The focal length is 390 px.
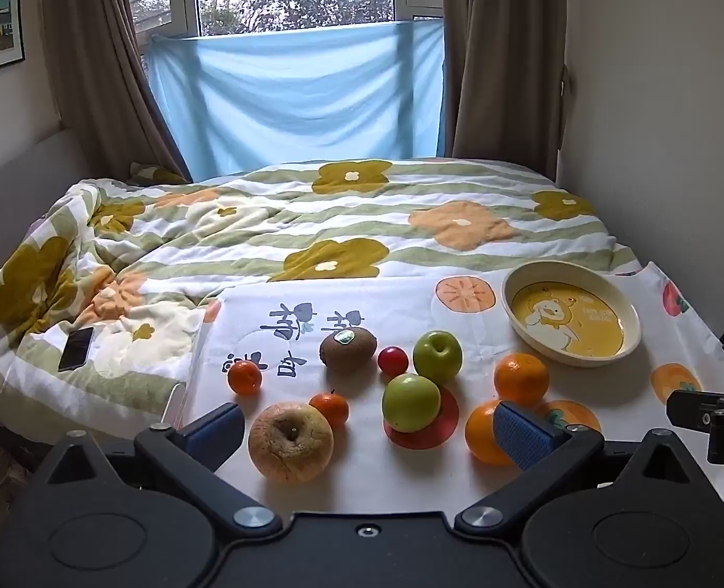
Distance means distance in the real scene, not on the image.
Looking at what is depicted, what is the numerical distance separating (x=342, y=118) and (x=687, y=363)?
5.141ft

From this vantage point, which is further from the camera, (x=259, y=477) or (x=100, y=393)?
(x=100, y=393)

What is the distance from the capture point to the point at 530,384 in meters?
0.34

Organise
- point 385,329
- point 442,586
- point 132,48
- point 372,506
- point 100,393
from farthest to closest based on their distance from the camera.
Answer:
point 132,48 > point 100,393 > point 385,329 > point 372,506 > point 442,586

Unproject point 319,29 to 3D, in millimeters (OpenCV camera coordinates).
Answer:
(-181, -1107, 1334)

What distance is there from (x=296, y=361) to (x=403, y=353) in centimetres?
12.0

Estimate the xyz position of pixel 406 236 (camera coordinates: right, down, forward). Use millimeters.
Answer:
(113, -147, 982)

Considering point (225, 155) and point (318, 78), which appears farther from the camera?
point (225, 155)

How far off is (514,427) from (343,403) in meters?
0.24

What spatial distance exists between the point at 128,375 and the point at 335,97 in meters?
1.38

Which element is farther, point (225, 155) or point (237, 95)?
point (225, 155)

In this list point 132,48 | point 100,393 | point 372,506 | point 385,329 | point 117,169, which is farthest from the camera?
point 117,169

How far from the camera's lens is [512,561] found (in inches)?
1.87

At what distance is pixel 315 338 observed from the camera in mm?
457

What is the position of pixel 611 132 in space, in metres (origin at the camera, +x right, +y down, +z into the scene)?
(0.878, -0.591, 1.080)

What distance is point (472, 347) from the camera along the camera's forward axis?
1.418ft

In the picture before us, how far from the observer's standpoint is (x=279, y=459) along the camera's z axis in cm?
27.5

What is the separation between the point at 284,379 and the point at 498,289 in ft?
1.02

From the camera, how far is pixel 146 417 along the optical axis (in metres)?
0.60

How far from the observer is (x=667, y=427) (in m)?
0.31

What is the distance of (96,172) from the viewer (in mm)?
1418

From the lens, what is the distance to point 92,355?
683 mm

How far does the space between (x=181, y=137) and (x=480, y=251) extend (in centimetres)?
142.7
